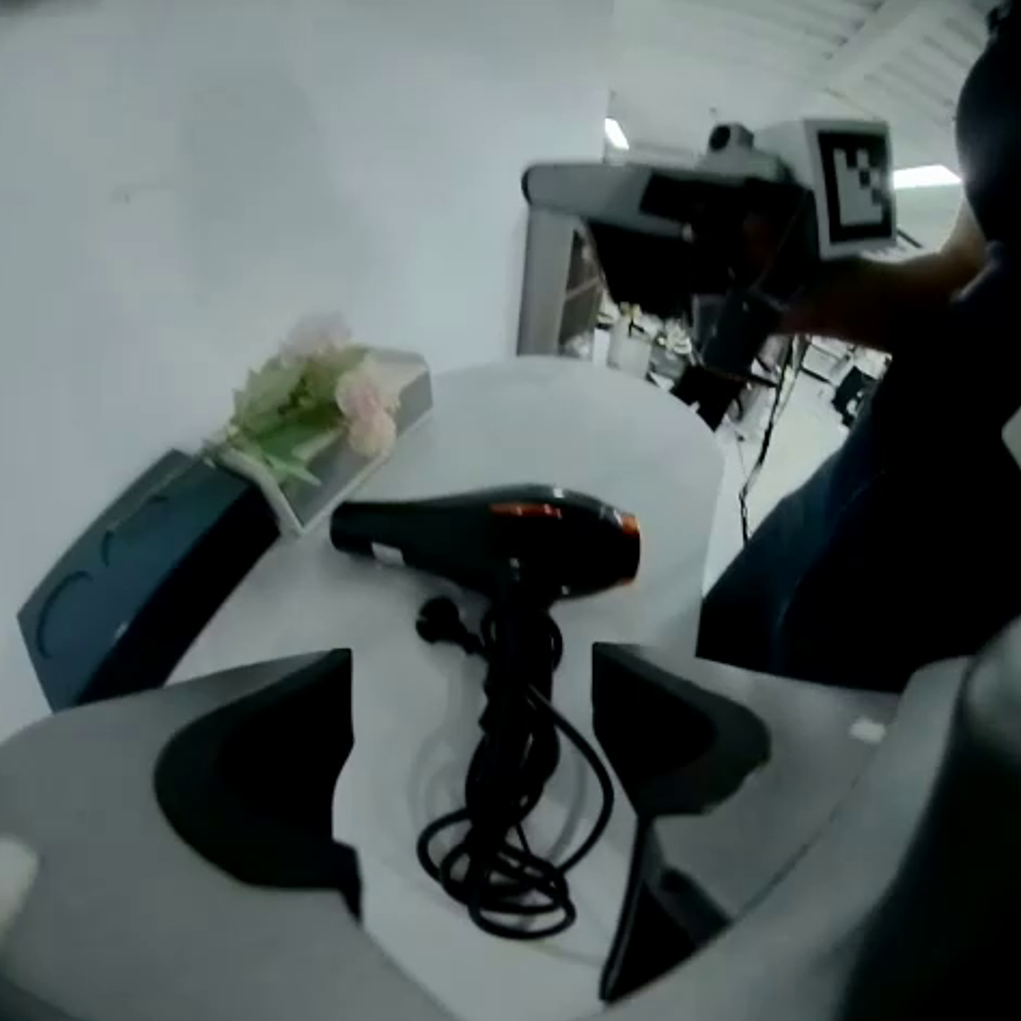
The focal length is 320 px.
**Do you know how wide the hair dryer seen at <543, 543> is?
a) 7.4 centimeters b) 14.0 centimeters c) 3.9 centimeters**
a

